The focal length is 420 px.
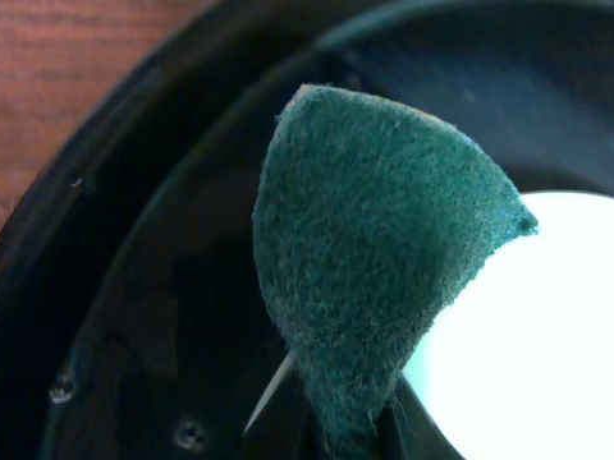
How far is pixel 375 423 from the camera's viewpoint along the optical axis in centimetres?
7.1

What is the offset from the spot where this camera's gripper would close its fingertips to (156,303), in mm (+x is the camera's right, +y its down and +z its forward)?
(-46, -15, 14)

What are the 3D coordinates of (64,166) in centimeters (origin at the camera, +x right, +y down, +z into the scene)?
(-6.0, -1.6, 10.8)

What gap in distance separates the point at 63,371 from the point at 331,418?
0.071 m

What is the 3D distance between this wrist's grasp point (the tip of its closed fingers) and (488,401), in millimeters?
51

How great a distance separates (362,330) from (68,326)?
0.075 m

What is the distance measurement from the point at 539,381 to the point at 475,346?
0.96 inches

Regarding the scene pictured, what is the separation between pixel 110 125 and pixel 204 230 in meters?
0.035

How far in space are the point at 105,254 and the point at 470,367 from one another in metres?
0.103

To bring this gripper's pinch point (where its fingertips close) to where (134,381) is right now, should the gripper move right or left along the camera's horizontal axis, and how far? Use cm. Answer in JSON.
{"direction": "left", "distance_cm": 5.0}

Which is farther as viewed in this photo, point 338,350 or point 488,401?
point 488,401

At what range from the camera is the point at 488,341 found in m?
0.116

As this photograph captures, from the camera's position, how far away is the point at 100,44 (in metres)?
0.116

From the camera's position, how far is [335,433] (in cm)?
7.1

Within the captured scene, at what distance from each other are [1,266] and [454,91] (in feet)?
0.421

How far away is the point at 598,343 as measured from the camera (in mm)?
122

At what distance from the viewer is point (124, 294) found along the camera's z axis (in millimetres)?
109

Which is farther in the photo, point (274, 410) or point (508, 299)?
point (508, 299)

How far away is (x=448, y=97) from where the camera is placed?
12.3cm

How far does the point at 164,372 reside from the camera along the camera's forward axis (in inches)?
4.21

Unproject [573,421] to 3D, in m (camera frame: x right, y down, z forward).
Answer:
(0.082, 0.059, 0.119)

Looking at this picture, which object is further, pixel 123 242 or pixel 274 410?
pixel 123 242

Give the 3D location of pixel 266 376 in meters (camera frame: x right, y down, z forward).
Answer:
(-0.010, 0.038, 0.109)

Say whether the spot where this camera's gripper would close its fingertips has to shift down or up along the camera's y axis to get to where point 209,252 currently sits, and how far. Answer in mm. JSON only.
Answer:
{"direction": "up", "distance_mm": 28}

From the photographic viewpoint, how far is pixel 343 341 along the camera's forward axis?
0.073 metres
